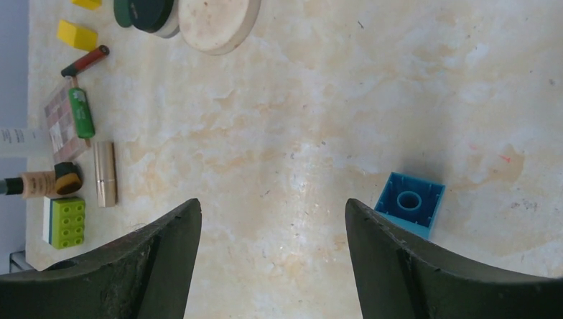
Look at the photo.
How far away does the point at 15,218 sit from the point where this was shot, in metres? ~0.584 metres
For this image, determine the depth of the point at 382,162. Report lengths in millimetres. ~206 millimetres
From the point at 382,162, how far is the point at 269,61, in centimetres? ~12.2 centimetres
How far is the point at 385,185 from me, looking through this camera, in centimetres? ~18.8 centimetres
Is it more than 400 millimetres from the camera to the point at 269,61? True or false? false
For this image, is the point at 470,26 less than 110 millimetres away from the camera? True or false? false
